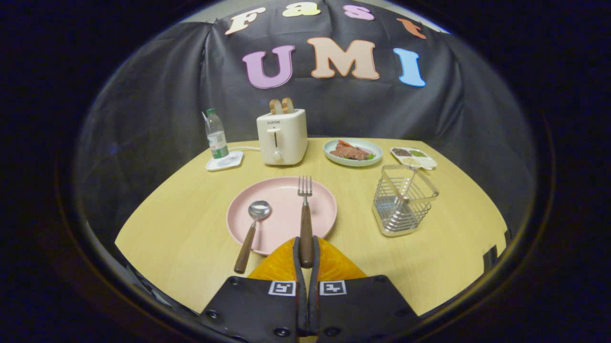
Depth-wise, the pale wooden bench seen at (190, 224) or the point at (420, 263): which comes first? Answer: the point at (420, 263)
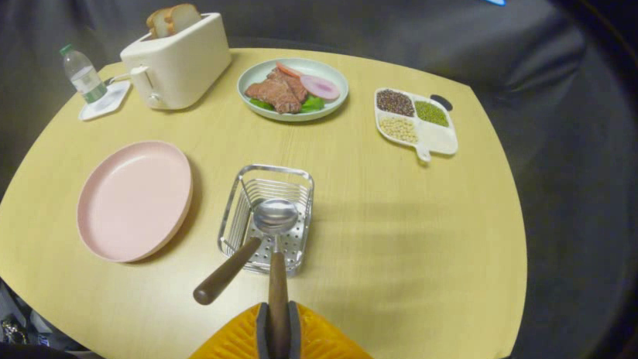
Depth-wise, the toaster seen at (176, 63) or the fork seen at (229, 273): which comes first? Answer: the fork
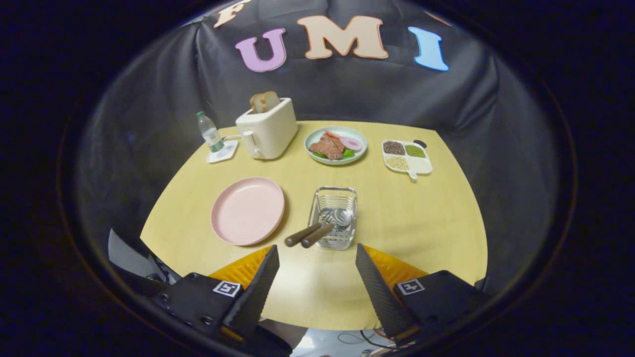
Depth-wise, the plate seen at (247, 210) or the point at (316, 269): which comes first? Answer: the point at (316, 269)
